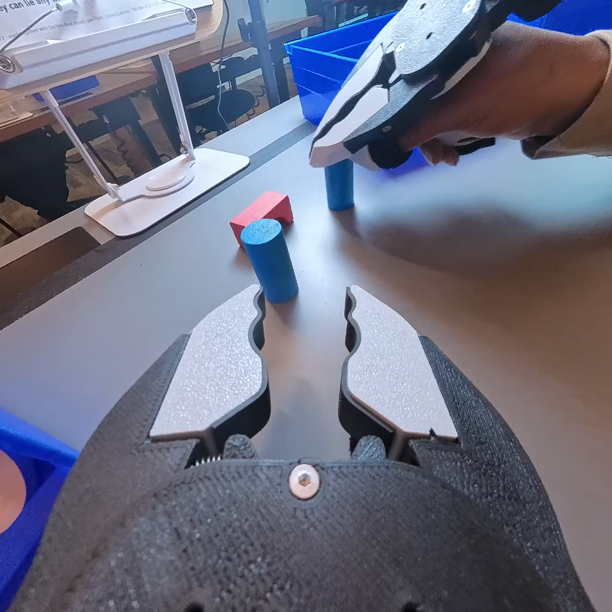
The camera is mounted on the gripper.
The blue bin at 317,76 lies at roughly 37 cm from the camera.
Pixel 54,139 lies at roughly 129 cm from the camera.
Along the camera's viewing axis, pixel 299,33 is 165 cm out.
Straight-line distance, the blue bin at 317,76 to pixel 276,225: 34 cm.
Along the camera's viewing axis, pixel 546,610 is 4 cm out.
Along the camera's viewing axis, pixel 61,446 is 16 cm out.
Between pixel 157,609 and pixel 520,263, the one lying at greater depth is pixel 520,263.
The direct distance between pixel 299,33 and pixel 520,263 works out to 225 cm.
